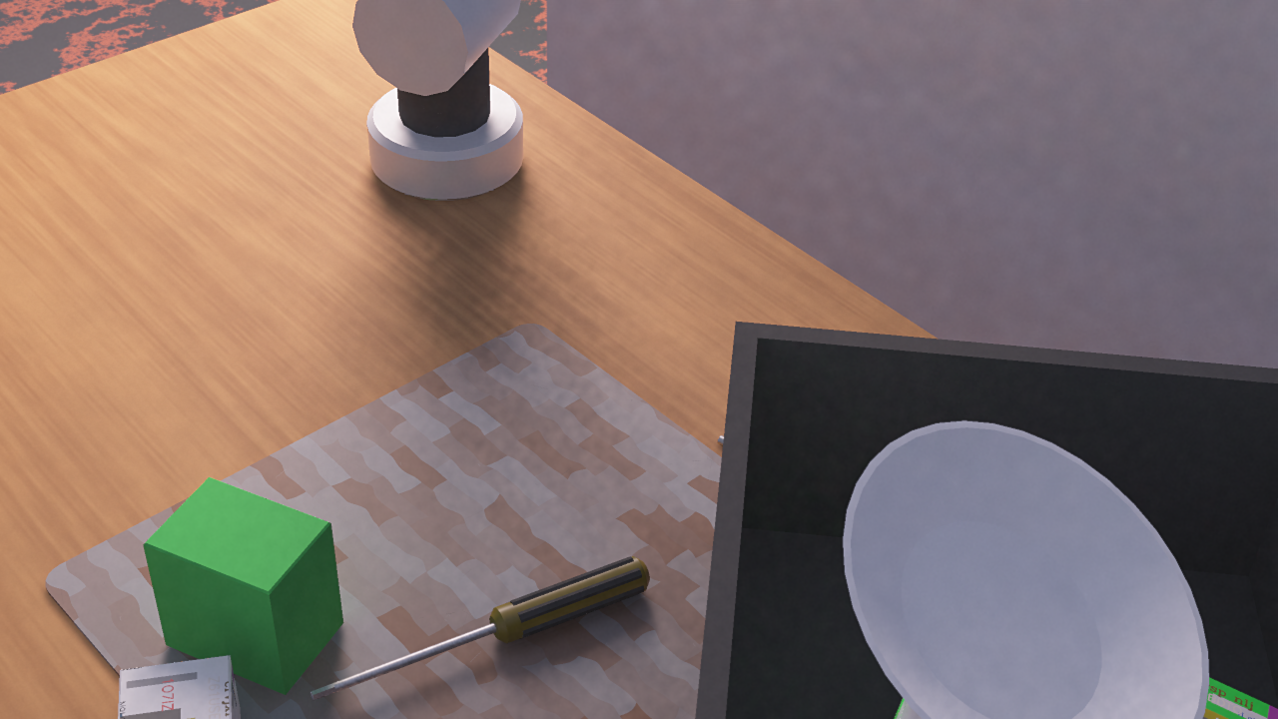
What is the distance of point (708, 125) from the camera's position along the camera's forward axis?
130.8 cm

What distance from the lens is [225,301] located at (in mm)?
946

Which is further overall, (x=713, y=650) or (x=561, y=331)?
(x=561, y=331)

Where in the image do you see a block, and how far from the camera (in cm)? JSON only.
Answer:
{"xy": [246, 583], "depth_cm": 69.5}

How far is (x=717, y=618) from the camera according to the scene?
0.614 metres

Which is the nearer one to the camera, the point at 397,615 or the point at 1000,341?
the point at 397,615

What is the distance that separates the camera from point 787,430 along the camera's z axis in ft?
2.532

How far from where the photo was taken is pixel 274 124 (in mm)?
1088

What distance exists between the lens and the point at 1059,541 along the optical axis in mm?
666

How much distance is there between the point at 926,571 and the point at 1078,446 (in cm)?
15.7

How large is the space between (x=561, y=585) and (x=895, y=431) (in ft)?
0.541

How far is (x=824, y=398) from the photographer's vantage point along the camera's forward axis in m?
0.757

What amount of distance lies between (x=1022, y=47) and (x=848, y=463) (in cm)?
37.6

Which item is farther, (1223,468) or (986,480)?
(1223,468)

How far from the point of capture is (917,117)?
1131mm

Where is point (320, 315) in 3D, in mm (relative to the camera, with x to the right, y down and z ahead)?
(-176, -25, 939)

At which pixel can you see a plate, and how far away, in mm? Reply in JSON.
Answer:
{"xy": [1017, 584], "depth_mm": 650}

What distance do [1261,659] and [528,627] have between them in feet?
1.074

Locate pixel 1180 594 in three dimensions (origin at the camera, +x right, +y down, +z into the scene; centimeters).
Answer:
(20.8, 9.0, 65.2)
